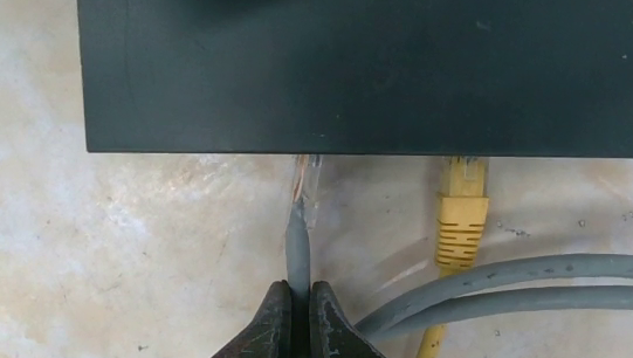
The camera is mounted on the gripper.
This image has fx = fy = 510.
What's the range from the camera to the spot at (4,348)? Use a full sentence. The spot at (4,348) lies at roughly 159 mm from the camera.
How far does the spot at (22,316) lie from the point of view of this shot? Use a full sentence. In camera coordinates, the spot at (22,316) has a depth of 158 mm.
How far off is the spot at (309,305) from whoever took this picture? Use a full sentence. The distance from the camera to the spot at (309,305) is 125 mm.
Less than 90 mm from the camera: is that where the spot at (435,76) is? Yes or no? no
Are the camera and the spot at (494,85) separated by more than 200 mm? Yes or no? no
